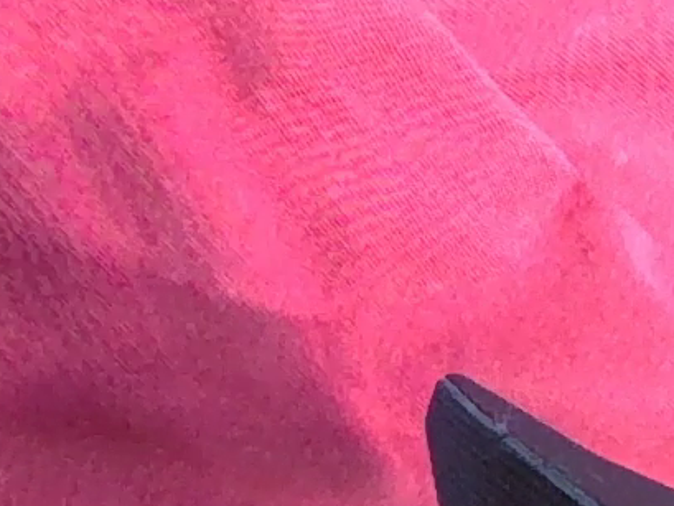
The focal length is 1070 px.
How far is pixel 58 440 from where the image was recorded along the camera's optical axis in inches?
6.09

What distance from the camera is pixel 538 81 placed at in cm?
18.0

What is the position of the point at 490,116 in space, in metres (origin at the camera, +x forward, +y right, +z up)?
(0.171, 0.023, 0.021)

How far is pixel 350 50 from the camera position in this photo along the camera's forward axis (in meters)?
0.159

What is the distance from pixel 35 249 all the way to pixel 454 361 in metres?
0.071

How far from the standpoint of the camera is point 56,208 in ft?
0.468

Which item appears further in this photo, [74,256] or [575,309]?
[575,309]

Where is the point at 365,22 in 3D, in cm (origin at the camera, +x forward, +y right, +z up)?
(16.0, 0.3, 3.4)

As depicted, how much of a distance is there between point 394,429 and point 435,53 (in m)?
0.058

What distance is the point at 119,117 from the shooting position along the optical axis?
14.6 centimetres

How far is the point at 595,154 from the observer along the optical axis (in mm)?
187

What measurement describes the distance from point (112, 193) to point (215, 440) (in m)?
0.042

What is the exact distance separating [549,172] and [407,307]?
32 millimetres

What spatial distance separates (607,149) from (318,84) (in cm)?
5.6

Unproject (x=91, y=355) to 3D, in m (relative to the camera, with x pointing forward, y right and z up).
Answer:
(0.150, -0.035, -0.015)

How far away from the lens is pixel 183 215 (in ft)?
0.487

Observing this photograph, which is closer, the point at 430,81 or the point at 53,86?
the point at 53,86

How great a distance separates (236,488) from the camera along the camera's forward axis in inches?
6.46

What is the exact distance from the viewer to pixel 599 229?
18.3 centimetres

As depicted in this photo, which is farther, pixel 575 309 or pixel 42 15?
pixel 575 309

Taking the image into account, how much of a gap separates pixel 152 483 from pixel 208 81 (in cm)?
6.1
